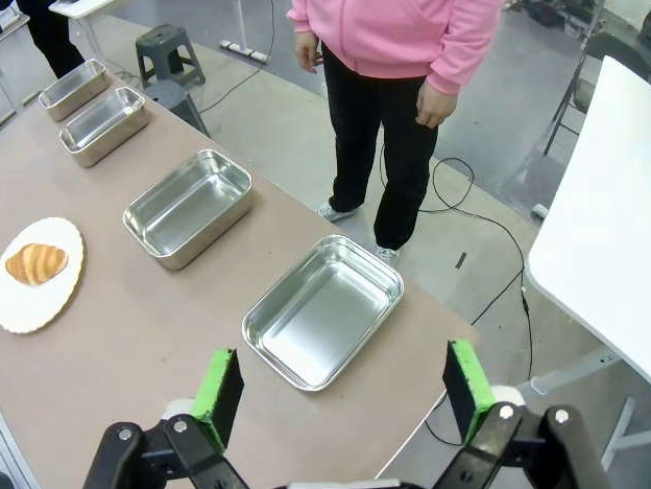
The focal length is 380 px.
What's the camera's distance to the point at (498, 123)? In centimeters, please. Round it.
Approx. 200 centimeters

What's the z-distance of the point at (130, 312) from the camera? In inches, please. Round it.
Approx. 19 inches

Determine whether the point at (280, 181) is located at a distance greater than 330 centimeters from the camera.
No

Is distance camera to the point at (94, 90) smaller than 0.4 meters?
No

